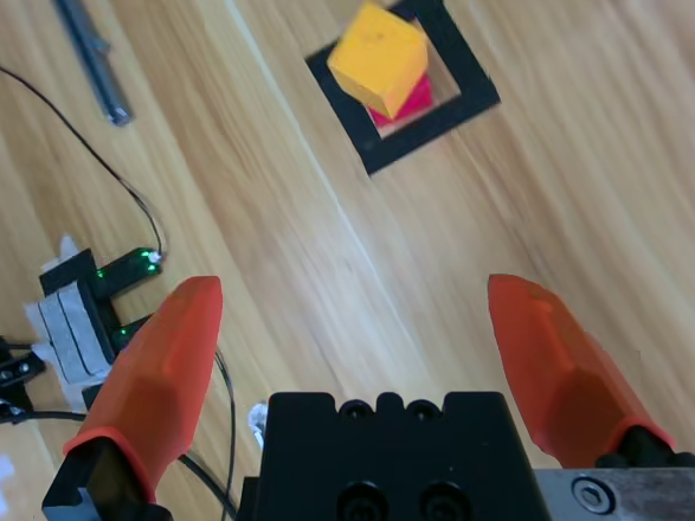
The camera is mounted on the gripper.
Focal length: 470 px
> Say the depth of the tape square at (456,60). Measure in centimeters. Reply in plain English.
32.2 cm.
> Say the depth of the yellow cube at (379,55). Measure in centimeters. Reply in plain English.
25.2 cm.
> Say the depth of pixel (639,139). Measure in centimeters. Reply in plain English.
29.8 cm.
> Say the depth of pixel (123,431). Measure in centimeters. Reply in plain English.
8.4 cm.
